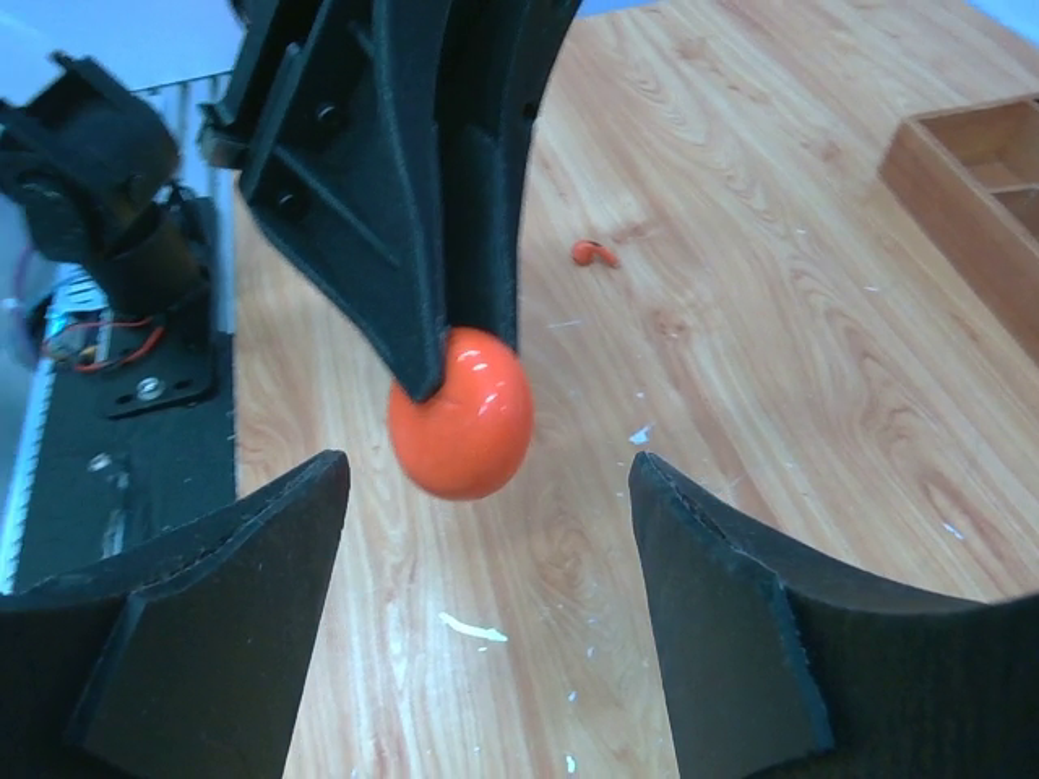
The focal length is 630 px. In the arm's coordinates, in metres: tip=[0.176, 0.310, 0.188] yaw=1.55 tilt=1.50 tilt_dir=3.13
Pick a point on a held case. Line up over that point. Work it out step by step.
Held case: at (463, 414)
Going straight down, the gripper lands at: (519, 655)
Gap right in the image ≈ -0.007 m
Gap up in the image ≈ 0.019 m
Image right, in the arm's axes = (cos(yaw), sin(yaw)) = (cos(1.55), sin(1.55)) = (0.021, 1.000)
Image up, in the arm's axes = (-sin(yaw), cos(yaw)) = (-1.000, 0.021)
Move = gap right × image right + gap up × image up = -0.007 × (0.021, 1.000) + 0.019 × (-1.000, 0.021) = (-0.019, -0.007) m
Goal = tip + move = (0.176, 0.310) + (-0.019, -0.007) = (0.157, 0.303) m
Length of the move = √((-0.019)² + (-0.007)²) = 0.02025 m
Lined up before moving (within 0.02 m)? 0.02025 ≥ 0.02, so no
